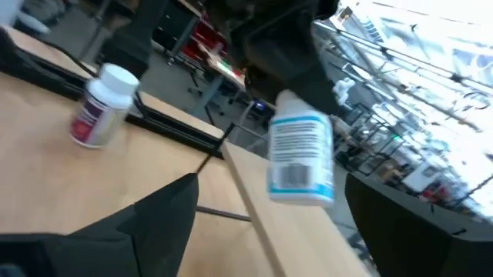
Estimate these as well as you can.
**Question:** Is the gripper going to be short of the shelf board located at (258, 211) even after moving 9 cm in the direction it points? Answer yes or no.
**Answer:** yes

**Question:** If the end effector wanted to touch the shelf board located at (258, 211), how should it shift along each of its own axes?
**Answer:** 0.2 cm to the right, 12.3 cm down and 14.4 cm forward

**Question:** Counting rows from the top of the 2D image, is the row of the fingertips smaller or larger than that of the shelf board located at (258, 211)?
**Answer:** smaller

